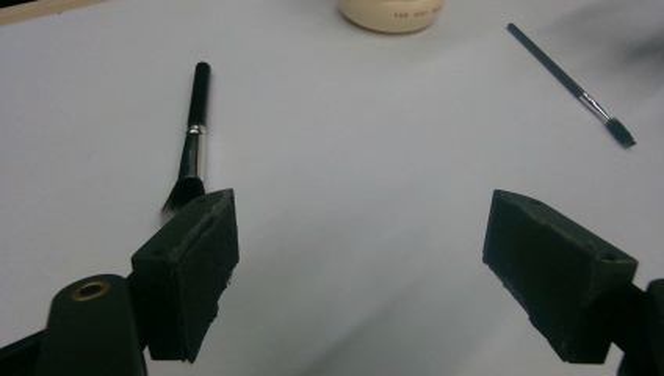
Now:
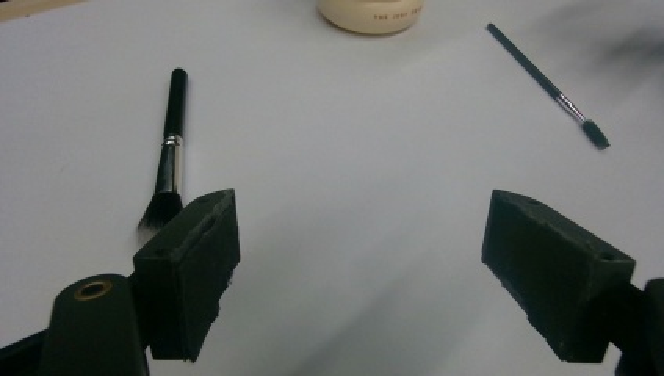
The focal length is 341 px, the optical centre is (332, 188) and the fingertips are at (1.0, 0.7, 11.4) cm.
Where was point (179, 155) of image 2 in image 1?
[202, 144]
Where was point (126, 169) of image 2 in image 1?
[150, 157]
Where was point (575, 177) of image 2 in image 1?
[599, 176]
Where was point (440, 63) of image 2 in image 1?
[461, 61]
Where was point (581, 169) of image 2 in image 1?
[606, 168]
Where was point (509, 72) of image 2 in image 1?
[530, 71]
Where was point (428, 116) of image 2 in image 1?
[447, 113]
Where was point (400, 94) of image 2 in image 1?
[419, 91]
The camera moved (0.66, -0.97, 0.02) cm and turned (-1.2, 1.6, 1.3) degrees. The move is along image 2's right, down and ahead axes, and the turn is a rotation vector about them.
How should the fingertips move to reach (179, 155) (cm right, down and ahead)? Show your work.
Match in image 1: (202, 144)
Lens distortion: small
Without the rotation = (202, 144) rotated by (1.2, -1.6, -1.3) degrees = (190, 139)
Disparity in y = 139 - 155 = -16 px
Pixels from centre = 139 - 188 = -49 px
Depth = (focal length × move down - pixels from centre × move ahead) / disparity = (341 × (-0.97) - (-49) × 0.02) / (-16) = (-330.77 - (-0.98)) / (-16) = -329.79 / (-16) = 20.6 cm
Right of the camera = (x - centre x) × depth / focal length = (179 - 332) × 20.6 / 341 = -9.2 cm
Down from the camera = (y - centre y) × depth / focal length = (155 - 188) × 20.6 / 341 = -2.0 cm
From the fingertips = (right, down, depth) - fingertips = (-9.2, -2.0, 20.6) - (1.0, 0.7, 11.4) = (-10.2, -2.7, 9.2) cm
Is that point where the fingertips would close? no
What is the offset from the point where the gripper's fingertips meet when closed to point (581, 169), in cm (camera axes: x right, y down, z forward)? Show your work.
Match in image 1: (606, 168)
Lens distortion: small
Without the rotation = (606, 168) rotated by (1.2, -1.6, -1.3) degrees = (591, 155)
Disparity in y = 155 - 169 = -14 px
Pixels from centre = 155 - 188 = -33 px
Depth = (focal length × move down - pixels from centre × move ahead) / disparity = (341 × (-0.97) - (-33) × 0.02) / (-14) = (-330.77 - (-0.66)) / (-14) = -330.11 / (-14) = 23.6 cm
Right of the camera ≈ 17.5 cm
Down from the camera ≈ -1.3 cm
From the fingertips = (right, down, depth) - fingertips = (17.5, -1.3, 23.6) - (1.0, 0.7, 11.4) = (16.5, -2.0, 12.2) cm
Is that point where the fingertips would close? no
